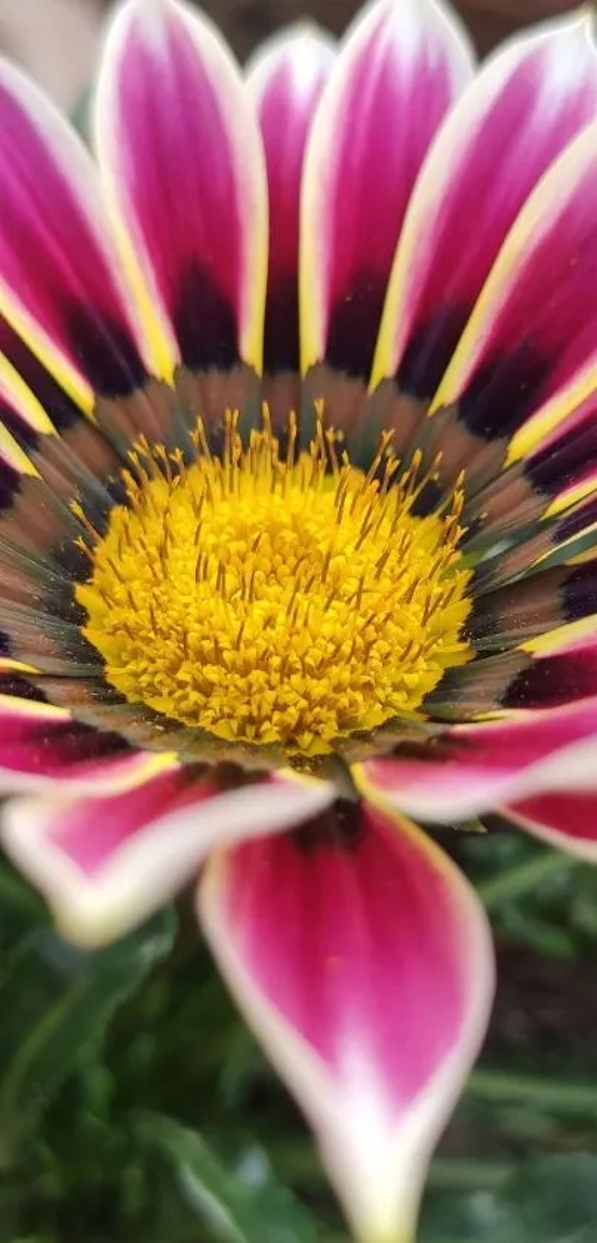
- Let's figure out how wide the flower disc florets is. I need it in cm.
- 2.3 centimetres.
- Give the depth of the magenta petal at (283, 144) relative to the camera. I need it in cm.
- 12.5 centimetres.
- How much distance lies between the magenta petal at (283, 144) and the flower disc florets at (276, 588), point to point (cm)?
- 2.8 centimetres.
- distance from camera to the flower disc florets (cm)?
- 11.8 centimetres.
